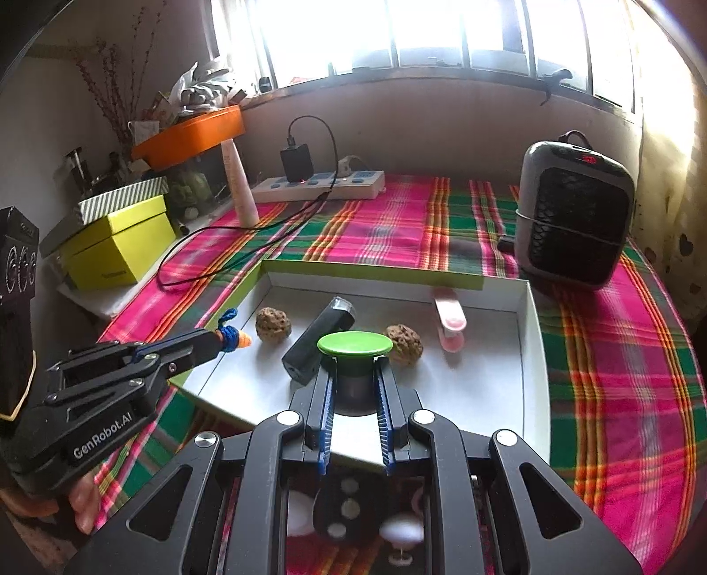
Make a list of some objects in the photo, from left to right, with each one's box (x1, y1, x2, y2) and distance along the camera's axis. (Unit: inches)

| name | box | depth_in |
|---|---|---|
| orange plastic lid | [131, 106, 245, 172] | 15.7 |
| white shallow box | [173, 260, 550, 469] | 6.4 |
| white power strip | [252, 171, 385, 203] | 15.8 |
| walnut | [255, 307, 292, 343] | 7.9 |
| black power adapter | [280, 137, 314, 183] | 17.1 |
| walnut | [386, 324, 423, 365] | 6.8 |
| pink clip | [433, 288, 467, 353] | 7.0 |

